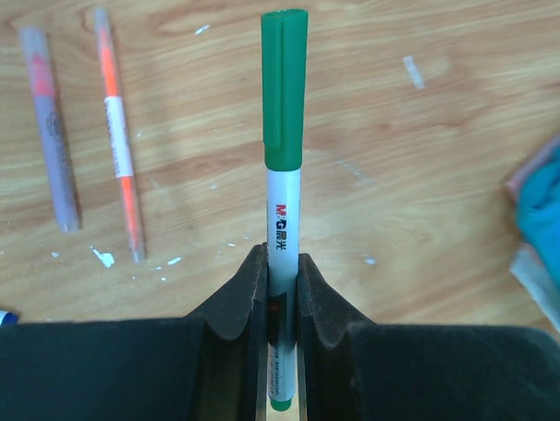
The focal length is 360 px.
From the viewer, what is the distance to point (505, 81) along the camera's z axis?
0.941 feet

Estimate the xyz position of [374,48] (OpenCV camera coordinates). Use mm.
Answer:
(69, -119, 263)

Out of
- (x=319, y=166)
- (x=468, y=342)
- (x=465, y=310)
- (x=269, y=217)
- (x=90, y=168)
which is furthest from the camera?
(x=465, y=310)

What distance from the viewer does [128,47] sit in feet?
0.748

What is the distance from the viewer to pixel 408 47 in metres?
0.269

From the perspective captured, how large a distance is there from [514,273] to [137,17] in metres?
0.335

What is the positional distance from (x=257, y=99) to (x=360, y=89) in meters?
0.077

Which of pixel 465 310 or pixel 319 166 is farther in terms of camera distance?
pixel 465 310

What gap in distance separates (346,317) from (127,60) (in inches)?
8.63

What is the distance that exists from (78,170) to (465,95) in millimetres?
283

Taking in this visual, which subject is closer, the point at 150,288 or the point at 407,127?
the point at 150,288

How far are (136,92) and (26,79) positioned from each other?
0.062 m

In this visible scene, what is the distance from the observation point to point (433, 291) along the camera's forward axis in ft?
0.899

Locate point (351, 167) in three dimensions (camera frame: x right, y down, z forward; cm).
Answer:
(5.2, -3.1, 26.0)

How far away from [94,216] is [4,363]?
212 millimetres

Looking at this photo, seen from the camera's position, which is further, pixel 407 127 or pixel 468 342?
pixel 407 127

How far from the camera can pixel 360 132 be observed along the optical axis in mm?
261

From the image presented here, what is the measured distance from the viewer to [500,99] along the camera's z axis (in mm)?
286

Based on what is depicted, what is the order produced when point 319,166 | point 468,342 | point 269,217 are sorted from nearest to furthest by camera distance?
point 468,342, point 269,217, point 319,166

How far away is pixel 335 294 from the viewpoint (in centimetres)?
9.6

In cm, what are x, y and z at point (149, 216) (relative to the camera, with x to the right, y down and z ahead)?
(-8.3, 0.4, 23.1)

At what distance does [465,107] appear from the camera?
279 mm

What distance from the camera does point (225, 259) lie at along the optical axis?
24.1 centimetres
